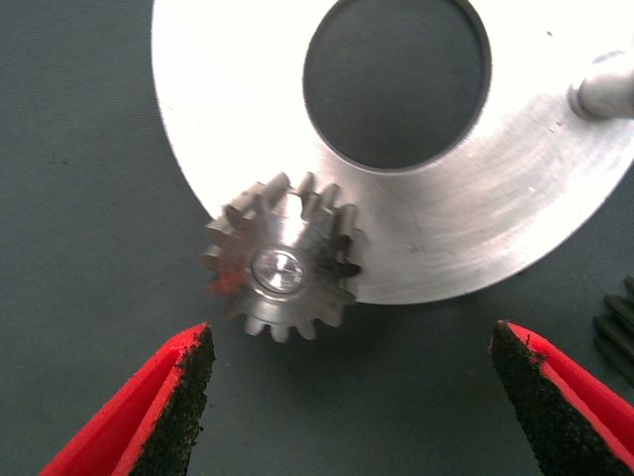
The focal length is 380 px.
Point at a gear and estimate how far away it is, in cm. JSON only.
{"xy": [278, 253], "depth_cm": 9.5}
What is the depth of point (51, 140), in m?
0.126
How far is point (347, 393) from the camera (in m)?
0.149
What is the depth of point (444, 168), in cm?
11.0
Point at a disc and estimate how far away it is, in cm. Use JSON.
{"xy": [454, 223], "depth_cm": 11.5}
